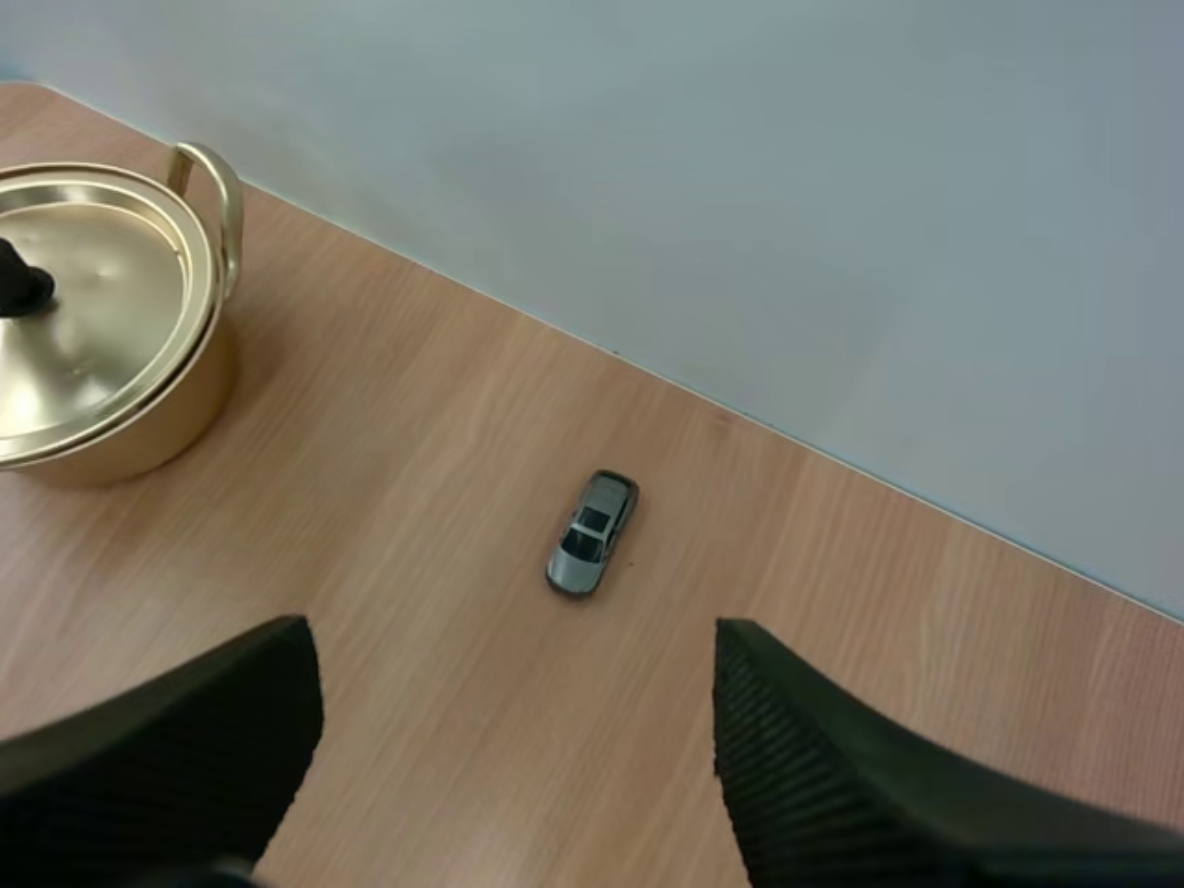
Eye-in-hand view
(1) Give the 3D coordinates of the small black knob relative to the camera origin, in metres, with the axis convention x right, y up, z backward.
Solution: (-0.254, 0.073, -0.316)
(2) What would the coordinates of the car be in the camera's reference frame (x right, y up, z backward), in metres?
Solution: (-0.009, -0.055, -0.344)
